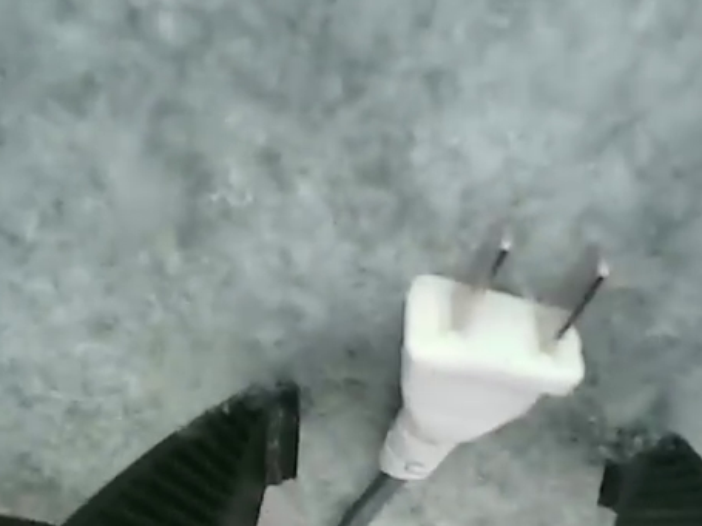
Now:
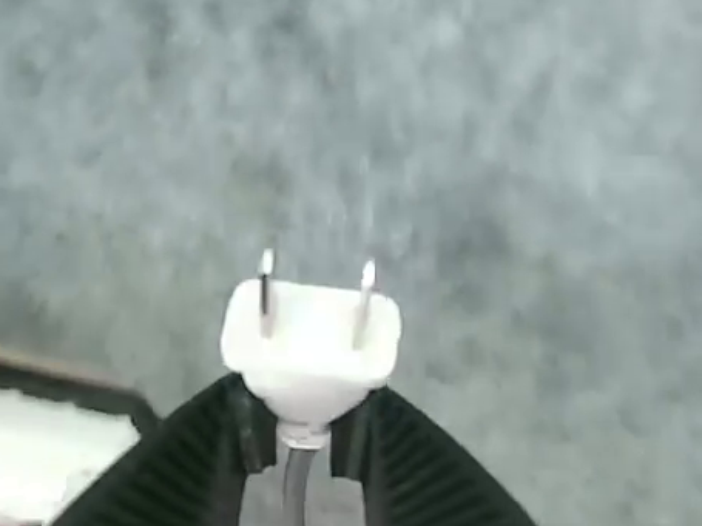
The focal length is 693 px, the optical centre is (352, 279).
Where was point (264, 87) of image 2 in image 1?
[335, 250]
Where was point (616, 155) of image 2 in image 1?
out of view
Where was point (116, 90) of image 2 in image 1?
[133, 256]
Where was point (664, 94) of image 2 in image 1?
out of view
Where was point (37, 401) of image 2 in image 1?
out of view
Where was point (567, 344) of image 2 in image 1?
out of view
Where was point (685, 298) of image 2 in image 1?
out of view
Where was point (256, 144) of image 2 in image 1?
[323, 312]
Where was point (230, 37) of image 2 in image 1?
[289, 195]
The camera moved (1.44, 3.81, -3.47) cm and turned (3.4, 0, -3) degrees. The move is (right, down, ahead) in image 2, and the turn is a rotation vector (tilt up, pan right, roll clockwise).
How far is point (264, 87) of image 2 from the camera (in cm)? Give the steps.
Same point in image 1: (335, 250)
Lens distortion: small
Corrected for the turn = (335, 250) rotated by (-3.4, 0, 3) degrees = (335, 290)
Shift in y = 290 - 87 = 203 px
Pixels from centre = 290 - 279 = 11 px
Depth = (focal length * move down - pixels from centre * move ahead) / shift = (693 * 3.81 - 11 * (-3.47)) / 203 = (2640.33 - (-38.17)) / 203 = 2678.5 / 203 = 13.2 cm
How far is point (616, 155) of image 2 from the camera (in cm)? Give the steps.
Same point in image 1: out of view, so can't triangulate
Depth by eye: about 13.1 cm
